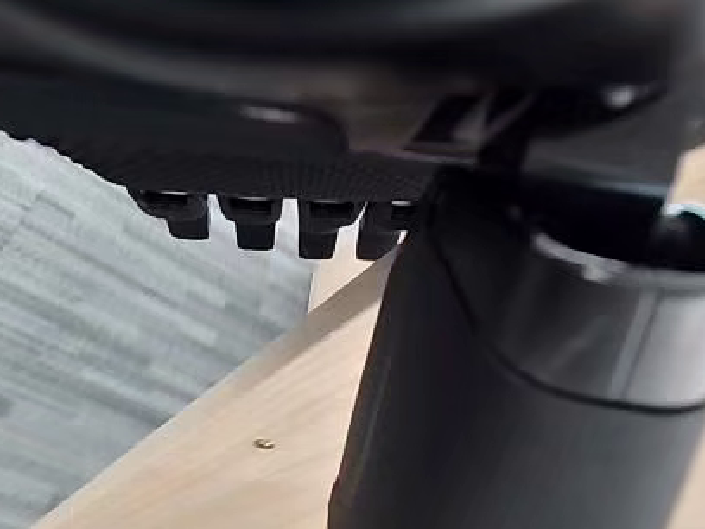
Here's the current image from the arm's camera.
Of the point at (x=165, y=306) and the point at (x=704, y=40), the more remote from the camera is the point at (x=165, y=306).
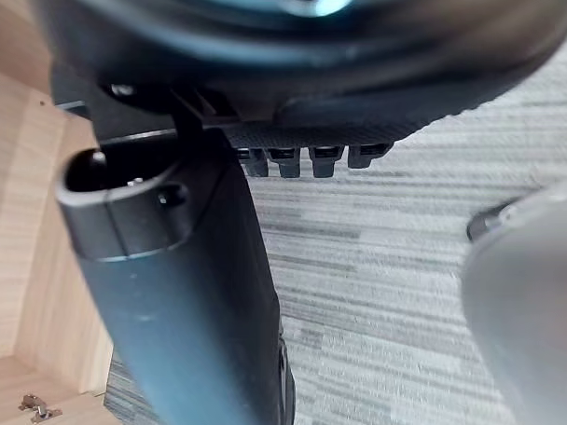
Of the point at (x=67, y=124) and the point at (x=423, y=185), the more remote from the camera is the point at (x=67, y=124).
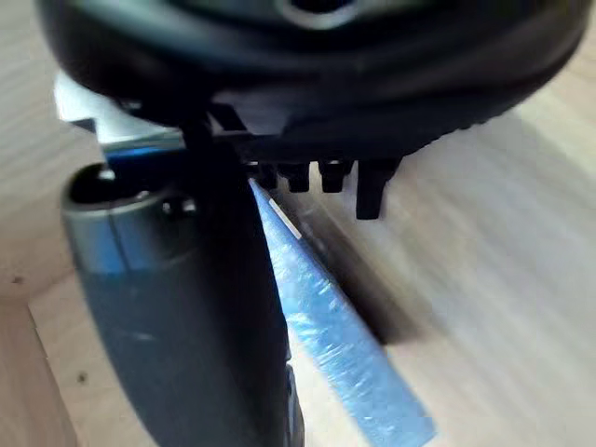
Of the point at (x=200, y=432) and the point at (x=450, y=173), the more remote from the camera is the point at (x=450, y=173).
